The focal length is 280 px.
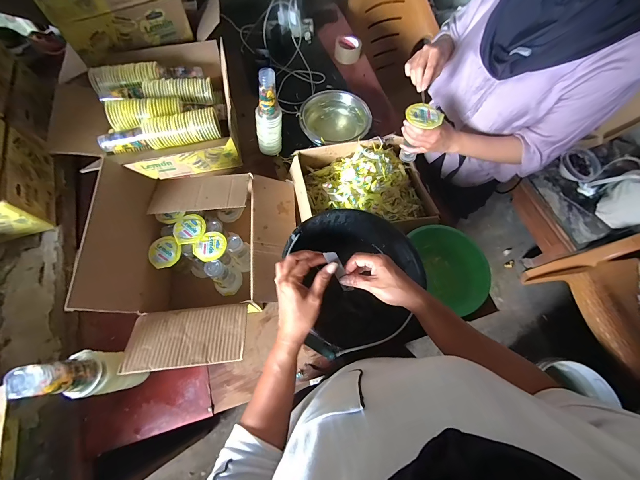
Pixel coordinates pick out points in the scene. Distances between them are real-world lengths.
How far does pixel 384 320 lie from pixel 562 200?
44.28 inches

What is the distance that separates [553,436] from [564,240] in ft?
4.668

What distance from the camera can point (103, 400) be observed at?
60.5 centimetres

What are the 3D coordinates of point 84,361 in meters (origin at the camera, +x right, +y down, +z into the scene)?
(-0.409, 0.210, 0.482)

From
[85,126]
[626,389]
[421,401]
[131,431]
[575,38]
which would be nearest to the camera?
[421,401]

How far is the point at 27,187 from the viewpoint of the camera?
2.245 feet

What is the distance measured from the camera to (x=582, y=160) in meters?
1.262

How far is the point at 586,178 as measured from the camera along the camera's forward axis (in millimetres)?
1273

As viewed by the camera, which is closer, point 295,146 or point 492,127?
point 492,127

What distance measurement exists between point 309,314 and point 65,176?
0.871 metres

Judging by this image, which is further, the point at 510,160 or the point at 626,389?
the point at 626,389

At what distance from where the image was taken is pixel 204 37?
851mm

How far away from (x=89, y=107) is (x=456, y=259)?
1.197 m

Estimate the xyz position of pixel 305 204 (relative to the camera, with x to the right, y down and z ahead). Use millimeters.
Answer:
(-38, -92, 720)

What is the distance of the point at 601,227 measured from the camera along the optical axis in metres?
1.218

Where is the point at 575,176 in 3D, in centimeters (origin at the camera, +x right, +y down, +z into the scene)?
(117.6, -29.2, 128.0)

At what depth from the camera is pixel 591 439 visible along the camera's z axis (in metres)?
0.207

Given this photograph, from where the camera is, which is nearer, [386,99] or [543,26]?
[543,26]

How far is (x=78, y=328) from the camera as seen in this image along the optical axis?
26.43 inches

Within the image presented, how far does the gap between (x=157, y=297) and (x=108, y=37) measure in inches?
29.34

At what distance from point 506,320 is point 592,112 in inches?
46.09

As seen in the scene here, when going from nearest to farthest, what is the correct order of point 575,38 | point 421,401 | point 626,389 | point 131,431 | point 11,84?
point 421,401 → point 575,38 → point 131,431 → point 11,84 → point 626,389

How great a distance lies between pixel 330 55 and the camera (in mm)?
1065
